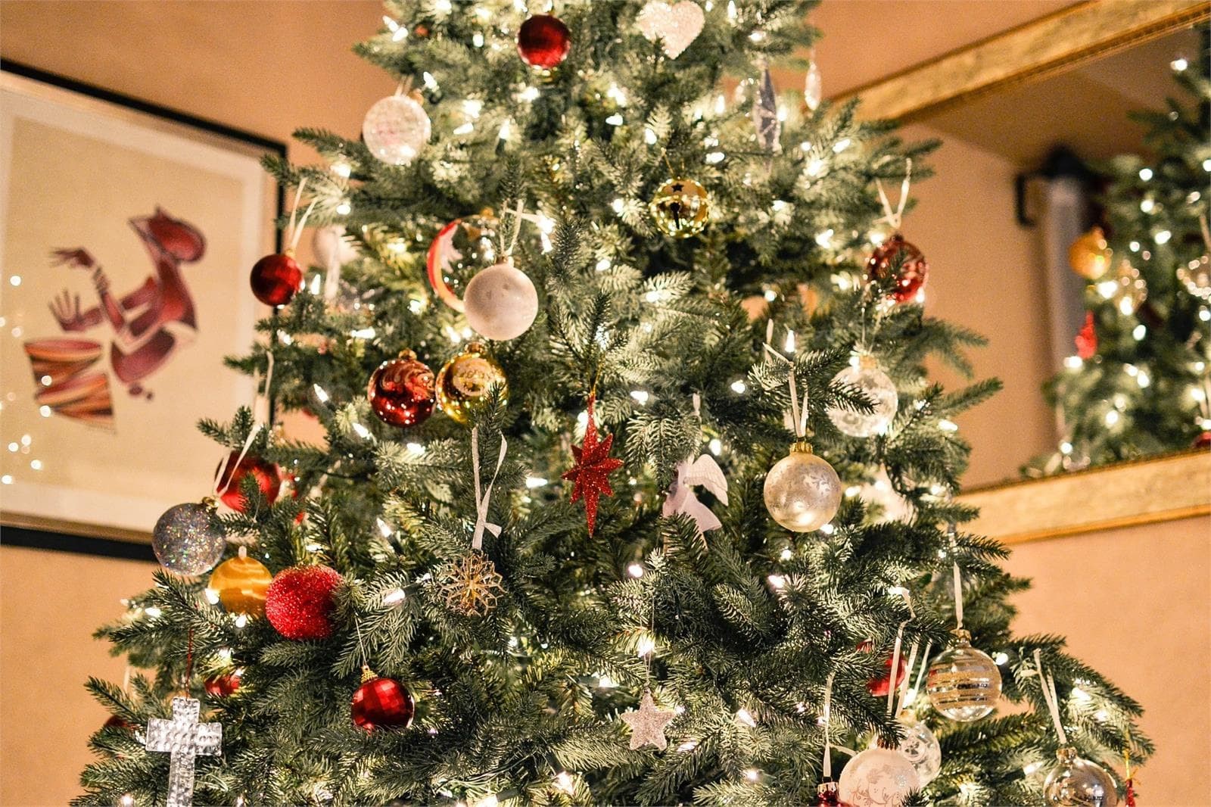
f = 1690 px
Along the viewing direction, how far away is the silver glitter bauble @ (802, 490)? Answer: 1648 mm
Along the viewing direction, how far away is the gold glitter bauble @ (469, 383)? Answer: 1761 mm
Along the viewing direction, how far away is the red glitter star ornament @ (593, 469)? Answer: 1664 mm
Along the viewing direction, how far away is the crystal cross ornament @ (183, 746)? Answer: 1661 mm
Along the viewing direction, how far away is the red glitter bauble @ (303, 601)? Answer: 1629 mm
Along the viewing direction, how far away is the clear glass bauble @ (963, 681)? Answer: 1677 mm
